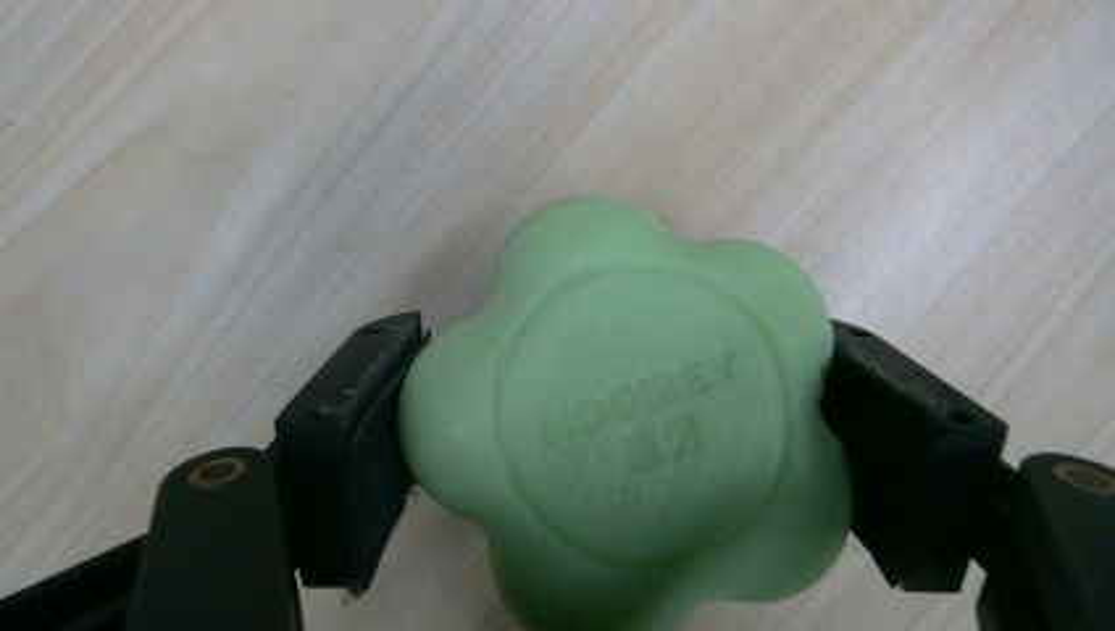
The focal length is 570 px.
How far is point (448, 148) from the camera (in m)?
0.121
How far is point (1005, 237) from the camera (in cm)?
12.3
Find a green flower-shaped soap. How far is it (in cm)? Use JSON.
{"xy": [614, 429], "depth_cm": 7.3}
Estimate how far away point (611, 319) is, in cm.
7.3
